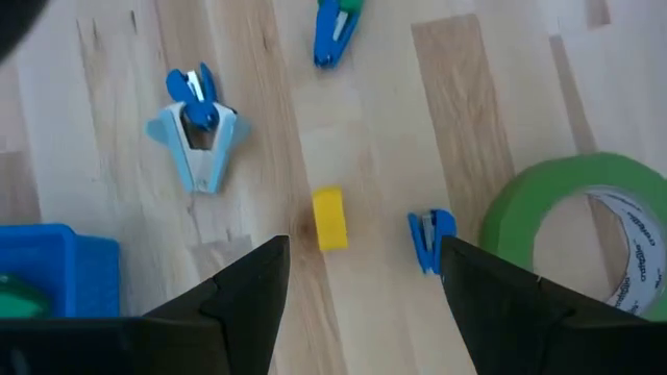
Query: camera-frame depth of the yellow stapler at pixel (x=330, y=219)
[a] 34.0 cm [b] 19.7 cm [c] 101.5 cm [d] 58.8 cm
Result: [b]
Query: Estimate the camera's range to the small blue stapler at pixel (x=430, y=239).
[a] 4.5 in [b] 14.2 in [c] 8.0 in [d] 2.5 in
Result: [c]
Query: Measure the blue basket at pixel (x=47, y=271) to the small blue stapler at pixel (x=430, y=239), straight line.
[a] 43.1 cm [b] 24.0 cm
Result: [b]
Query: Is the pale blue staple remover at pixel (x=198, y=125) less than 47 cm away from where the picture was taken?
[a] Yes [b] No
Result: [a]
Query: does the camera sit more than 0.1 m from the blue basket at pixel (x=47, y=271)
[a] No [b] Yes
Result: [b]
